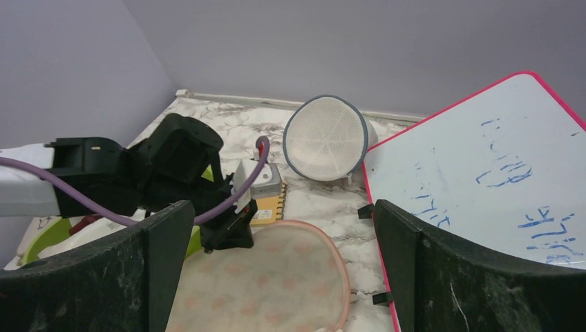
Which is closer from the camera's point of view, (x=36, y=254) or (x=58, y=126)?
(x=36, y=254)

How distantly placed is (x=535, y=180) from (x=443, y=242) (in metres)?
0.38

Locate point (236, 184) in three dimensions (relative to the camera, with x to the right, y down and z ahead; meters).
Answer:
(-0.079, 0.022, 0.405)

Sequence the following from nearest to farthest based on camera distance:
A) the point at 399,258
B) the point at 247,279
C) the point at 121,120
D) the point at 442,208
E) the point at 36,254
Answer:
the point at 399,258, the point at 442,208, the point at 247,279, the point at 36,254, the point at 121,120

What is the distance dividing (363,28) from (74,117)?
2.388 ft

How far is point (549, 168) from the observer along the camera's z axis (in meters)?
0.36

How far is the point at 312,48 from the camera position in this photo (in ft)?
2.23

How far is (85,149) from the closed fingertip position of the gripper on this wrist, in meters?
0.27

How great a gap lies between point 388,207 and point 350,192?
46.2 centimetres

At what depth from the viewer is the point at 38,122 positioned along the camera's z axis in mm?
683

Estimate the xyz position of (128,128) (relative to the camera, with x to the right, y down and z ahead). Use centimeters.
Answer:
(-50.0, -11.8, 89.4)

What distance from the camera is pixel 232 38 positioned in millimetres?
751

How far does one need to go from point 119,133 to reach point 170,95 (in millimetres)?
220

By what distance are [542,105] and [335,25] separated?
0.39 meters

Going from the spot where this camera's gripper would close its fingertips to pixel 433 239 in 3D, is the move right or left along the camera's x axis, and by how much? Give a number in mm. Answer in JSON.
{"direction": "right", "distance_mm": 49}

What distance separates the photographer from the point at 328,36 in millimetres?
641

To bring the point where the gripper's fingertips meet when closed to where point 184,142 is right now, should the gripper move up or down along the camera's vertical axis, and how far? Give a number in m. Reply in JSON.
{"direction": "up", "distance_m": 0.046}

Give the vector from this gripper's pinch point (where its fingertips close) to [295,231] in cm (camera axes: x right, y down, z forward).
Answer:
(0.7, 8.8, 35.8)

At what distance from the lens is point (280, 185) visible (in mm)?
383

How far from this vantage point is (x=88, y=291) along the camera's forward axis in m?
0.07

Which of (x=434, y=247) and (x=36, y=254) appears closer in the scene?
(x=434, y=247)

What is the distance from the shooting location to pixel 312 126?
22.77 inches

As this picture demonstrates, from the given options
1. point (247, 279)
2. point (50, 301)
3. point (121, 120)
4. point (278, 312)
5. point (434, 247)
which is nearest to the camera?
point (50, 301)

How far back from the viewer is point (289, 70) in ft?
2.47

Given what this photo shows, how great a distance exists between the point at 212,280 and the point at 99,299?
0.47 meters

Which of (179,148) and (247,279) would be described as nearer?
(179,148)

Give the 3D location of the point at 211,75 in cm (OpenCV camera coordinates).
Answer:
(-24.8, -27.6, 88.7)
